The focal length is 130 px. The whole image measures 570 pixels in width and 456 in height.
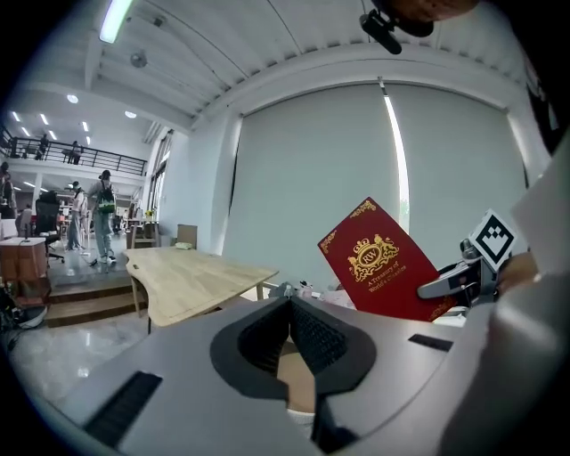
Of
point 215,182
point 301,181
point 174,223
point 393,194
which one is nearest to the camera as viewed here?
point 393,194

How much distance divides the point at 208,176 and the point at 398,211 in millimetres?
1889

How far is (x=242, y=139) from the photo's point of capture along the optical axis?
1.433m

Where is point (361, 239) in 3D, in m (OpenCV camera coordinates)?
(0.160, 0.018, 0.272)

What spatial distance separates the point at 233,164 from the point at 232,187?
29.3 cm

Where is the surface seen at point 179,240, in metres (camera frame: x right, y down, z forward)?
(-1.590, 0.151, 1.675)

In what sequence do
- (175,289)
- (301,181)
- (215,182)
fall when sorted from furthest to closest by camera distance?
(215,182)
(301,181)
(175,289)

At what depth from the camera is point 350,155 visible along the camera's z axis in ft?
3.084

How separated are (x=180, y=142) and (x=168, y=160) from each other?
58.9 centimetres

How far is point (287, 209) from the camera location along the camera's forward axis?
1.176m

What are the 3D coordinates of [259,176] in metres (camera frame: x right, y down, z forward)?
(-0.284, -0.551, 1.308)

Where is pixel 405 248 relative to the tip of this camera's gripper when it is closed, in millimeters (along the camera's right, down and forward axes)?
(228, -17, 108)

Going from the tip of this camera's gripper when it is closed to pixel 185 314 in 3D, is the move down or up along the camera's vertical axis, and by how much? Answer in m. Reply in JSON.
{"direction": "down", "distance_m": 0.232}

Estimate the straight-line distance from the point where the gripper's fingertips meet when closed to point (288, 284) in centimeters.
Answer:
104.4

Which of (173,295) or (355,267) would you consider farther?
(173,295)

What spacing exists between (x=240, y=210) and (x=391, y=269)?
1412mm

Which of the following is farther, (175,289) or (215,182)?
(215,182)

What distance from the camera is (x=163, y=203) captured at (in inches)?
85.88

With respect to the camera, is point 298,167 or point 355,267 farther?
point 298,167

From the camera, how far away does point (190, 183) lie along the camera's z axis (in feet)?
5.307

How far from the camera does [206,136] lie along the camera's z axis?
1.509 m

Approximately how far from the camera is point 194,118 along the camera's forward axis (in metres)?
1.632

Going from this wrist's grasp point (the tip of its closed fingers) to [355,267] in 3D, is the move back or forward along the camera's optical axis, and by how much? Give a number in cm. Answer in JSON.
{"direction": "forward", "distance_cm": 15.7}

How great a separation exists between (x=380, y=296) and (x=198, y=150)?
240.4cm

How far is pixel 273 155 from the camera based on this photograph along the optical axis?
123.8cm

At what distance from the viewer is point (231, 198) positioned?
4.869 ft

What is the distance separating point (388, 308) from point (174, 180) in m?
3.042
